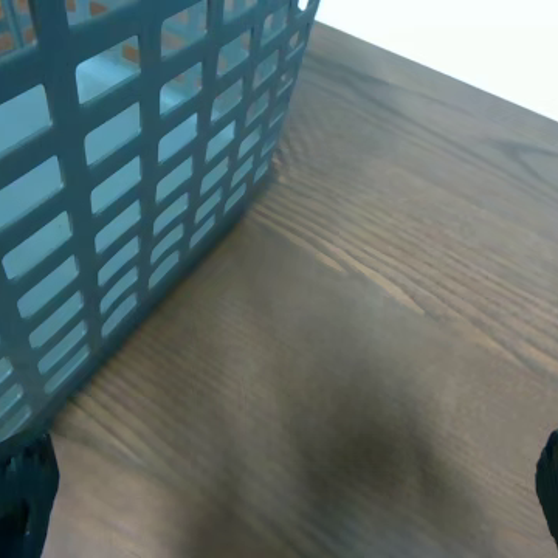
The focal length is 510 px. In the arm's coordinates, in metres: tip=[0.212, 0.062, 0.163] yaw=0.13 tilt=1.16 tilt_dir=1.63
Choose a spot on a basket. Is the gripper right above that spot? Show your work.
Basket: at (36, 137)
Where the gripper would land: below the image
Error right in the image: about -0.070 m
Error up in the image: about 0.077 m
Image right, in the arm's axes = (cos(yaw), sin(yaw)) = (cos(0.13), sin(0.13)) = (0.992, 0.130)
Image up, in the arm's axes = (-sin(yaw), cos(yaw)) = (-0.130, 0.992)
Move = error right * image right + error up * image up = -0.070 * (0.992, 0.130) + 0.077 * (-0.130, 0.992) = (-0.079, 0.067) m
Goal = tip + move = (0.212, 0.062) + (-0.079, 0.067) = (0.133, 0.129) m
Length of the move = sqrt((-0.079)^2 + 0.067^2) = 0.104 m
Lined up (within 0.02 m)? 0.104 >= 0.02, so no
